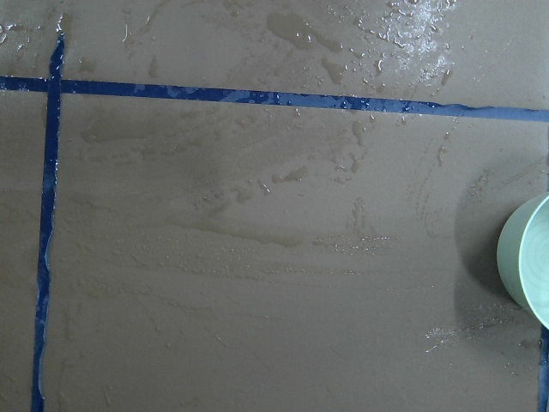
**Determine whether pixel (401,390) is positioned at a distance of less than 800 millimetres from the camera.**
Yes

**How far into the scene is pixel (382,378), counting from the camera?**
Approx. 315 millimetres

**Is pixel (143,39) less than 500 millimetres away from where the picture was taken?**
Yes

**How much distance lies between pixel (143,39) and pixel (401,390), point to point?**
Approx. 340 millimetres

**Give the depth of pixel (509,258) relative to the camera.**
Approx. 293 millimetres

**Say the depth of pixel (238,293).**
Approx. 309 millimetres

